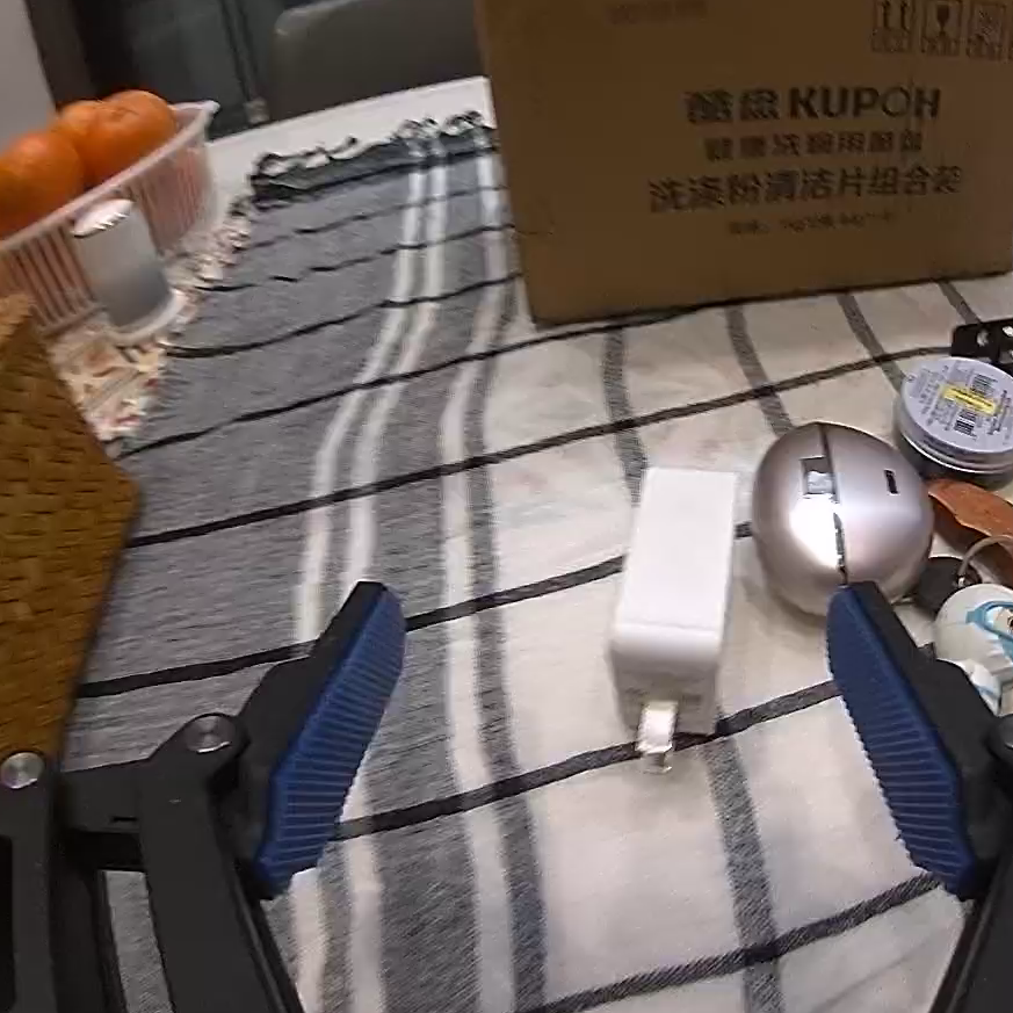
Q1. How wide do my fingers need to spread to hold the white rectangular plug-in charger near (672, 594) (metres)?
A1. 0.023 metres

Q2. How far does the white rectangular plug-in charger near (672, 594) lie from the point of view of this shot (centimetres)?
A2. 14.2 centimetres

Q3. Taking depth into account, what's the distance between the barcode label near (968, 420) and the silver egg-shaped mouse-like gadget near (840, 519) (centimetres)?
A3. 7.1 centimetres

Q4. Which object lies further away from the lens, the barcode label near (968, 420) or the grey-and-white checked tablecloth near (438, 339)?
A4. the grey-and-white checked tablecloth

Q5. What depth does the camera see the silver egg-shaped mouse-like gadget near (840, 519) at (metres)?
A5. 0.172 metres

